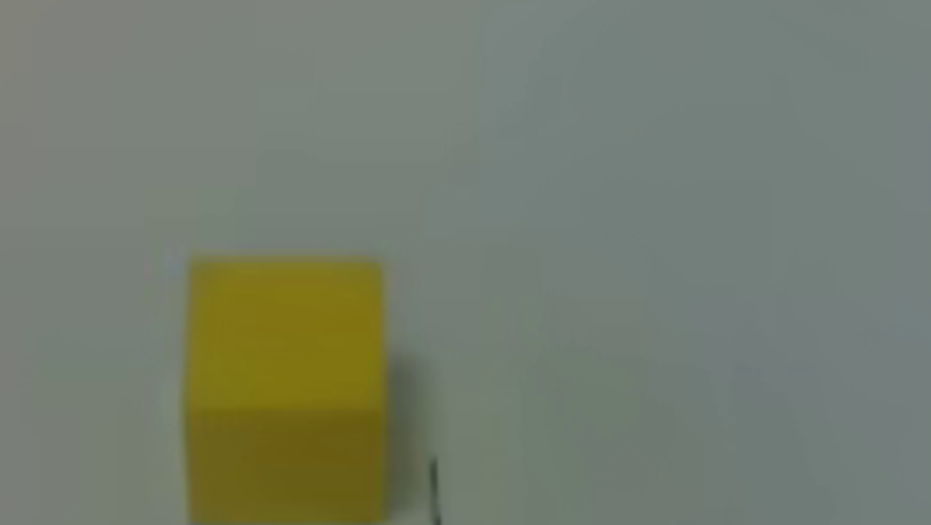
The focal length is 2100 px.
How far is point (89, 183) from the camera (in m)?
0.497
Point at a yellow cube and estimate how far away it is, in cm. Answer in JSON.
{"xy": [281, 334], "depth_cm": 41.8}
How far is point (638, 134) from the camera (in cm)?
51.7
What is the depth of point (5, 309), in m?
0.471
